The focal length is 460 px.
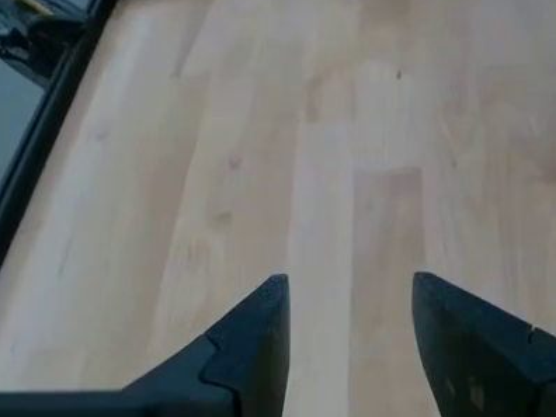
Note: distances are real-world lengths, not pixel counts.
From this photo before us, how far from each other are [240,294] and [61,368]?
14.3cm

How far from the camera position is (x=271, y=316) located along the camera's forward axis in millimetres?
81

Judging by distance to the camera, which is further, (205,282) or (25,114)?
(25,114)

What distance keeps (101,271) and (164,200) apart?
0.248ft

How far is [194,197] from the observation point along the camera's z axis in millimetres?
380

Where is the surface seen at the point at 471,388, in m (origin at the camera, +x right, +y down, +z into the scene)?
(0.033, 0.030, 0.075)

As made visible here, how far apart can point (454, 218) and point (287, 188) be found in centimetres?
12.6

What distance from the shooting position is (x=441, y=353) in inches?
3.39

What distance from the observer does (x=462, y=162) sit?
1.045ft

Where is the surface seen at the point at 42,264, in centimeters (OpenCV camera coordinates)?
(-19.8, 4.8, 39.5)

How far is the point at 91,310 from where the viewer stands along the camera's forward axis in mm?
354

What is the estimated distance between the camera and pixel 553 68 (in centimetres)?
33.3

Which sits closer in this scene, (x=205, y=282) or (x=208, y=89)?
(x=205, y=282)

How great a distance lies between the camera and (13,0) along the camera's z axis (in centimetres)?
156.8

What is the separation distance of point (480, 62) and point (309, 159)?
16.0 centimetres

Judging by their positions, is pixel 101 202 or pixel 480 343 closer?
pixel 480 343

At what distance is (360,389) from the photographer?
26.5cm

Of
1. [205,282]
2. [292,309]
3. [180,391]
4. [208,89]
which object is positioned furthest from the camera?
[208,89]

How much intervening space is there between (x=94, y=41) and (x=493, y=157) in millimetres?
461

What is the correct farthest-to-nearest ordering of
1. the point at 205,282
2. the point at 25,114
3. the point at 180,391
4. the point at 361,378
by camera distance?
the point at 25,114, the point at 205,282, the point at 361,378, the point at 180,391

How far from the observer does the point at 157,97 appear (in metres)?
0.46

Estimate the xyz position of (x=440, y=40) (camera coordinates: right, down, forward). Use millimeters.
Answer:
(140, -146, 384)

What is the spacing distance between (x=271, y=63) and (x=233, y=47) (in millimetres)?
57
